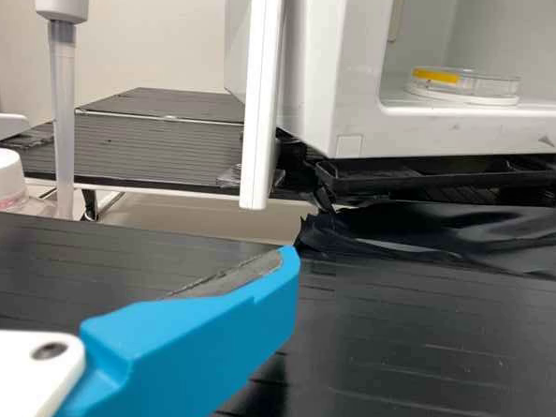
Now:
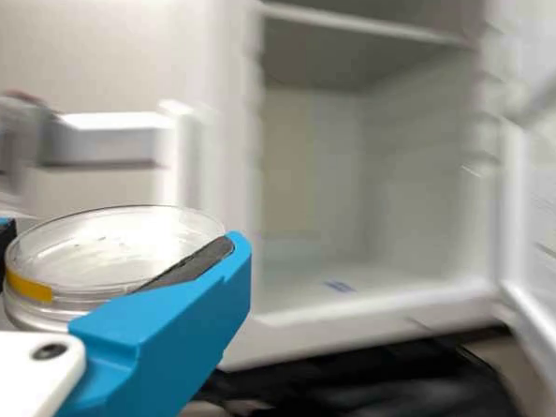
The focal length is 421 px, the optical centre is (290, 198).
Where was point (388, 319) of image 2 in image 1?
[517, 126]
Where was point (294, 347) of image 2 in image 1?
[409, 142]
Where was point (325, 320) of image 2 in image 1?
[450, 116]
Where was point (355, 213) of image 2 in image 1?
[443, 23]
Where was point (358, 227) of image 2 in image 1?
[443, 41]
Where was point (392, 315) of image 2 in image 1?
[522, 123]
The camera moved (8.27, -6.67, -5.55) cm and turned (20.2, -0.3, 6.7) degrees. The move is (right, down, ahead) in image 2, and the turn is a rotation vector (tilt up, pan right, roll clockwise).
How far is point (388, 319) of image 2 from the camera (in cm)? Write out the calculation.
Match in image 1: (517, 126)
Lens distortion: small
Corrected for the turn = (517, 126) rotated by (-20.2, 0.3, -6.7) degrees = (517, 249)
Parallax in x = 517 − 388 = 129 px
Pixels from centre = 517 − 290 = 227 px
Depth = (focal length × move right − pixels from centre × move ahead) ÷ parallax = (421 × 8.27 − 227 × (-5.55)) ÷ 129 = (3481.67 − (-1259.85)) ÷ 129 = 4741.52 ÷ 129 = 36.8 cm
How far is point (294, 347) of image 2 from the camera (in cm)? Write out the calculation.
Match in image 1: (409, 142)
Lens distortion: small
Corrected for the turn = (409, 142) rotated by (-20.2, 0.3, -6.7) degrees = (414, 278)
Parallax in x = 414 − 294 = 120 px
Pixels from centre = 414 − 290 = 124 px
Depth = (focal length × move right − pixels from centre × move ahead) ÷ parallax = (421 × 8.27 − 124 × (-5.55)) ÷ 120 = (3481.67 − (-688.2)) ÷ 120 = 4169.87 ÷ 120 = 34.7 cm
